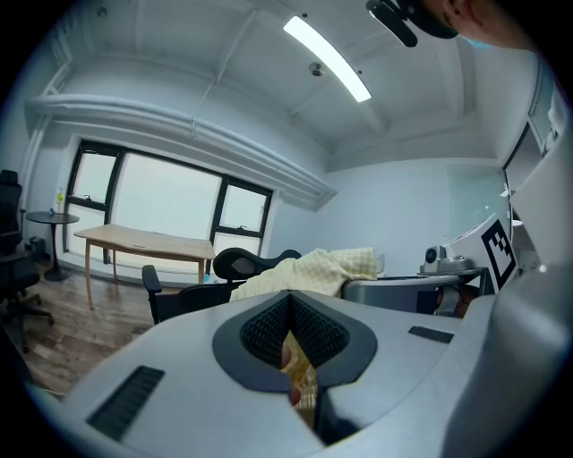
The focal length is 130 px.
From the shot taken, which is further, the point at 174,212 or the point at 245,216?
the point at 245,216

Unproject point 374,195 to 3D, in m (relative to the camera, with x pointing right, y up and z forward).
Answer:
(1.557, 0.565, 2.137)

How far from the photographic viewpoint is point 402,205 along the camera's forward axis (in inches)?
69.26

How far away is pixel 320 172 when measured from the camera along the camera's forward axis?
115.72 inches

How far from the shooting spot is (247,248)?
249.7 cm

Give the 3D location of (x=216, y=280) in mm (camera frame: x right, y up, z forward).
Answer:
(-1169, -881, 1987)

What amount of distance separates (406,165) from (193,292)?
295.3 centimetres

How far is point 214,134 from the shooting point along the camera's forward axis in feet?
4.28

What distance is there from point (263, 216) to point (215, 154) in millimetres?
1393

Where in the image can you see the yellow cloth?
[331,268]

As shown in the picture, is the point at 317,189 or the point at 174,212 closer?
the point at 174,212

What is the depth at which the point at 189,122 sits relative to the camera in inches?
41.40

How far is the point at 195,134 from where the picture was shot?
127.7 centimetres

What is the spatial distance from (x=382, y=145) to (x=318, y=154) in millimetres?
1390

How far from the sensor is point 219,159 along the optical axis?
5.971ft

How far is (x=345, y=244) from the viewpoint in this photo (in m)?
2.45

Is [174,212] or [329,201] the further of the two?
[329,201]

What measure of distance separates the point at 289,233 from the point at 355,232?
1281mm
